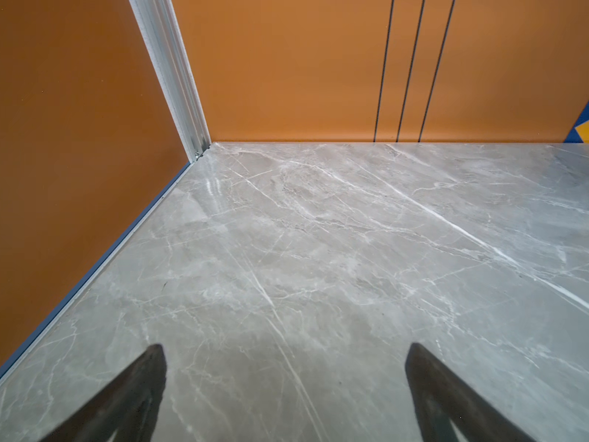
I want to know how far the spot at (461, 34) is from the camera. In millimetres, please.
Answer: 336 mm
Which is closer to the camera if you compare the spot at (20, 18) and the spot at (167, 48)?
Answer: The spot at (20, 18)
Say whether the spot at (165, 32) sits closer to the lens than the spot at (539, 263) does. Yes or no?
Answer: No
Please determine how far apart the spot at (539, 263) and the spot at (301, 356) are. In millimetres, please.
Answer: 220 mm
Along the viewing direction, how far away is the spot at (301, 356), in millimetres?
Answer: 183 mm
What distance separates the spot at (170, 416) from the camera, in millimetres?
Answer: 163 mm
